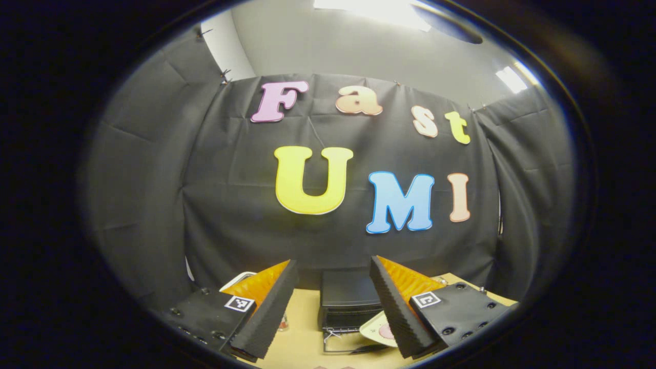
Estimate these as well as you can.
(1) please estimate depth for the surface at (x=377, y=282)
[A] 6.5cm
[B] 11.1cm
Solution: B
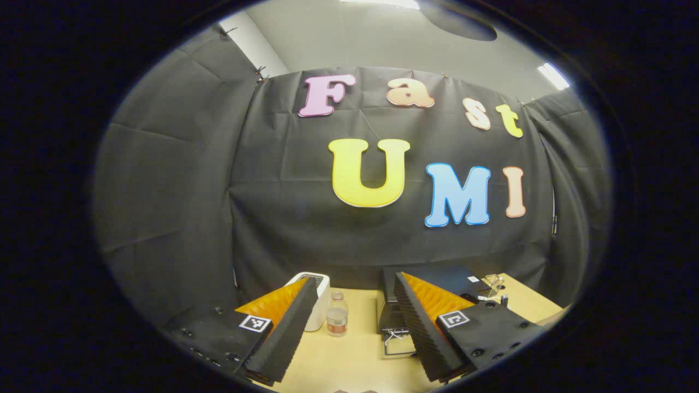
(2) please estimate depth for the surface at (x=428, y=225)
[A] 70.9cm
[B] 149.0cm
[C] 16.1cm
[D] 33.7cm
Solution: A
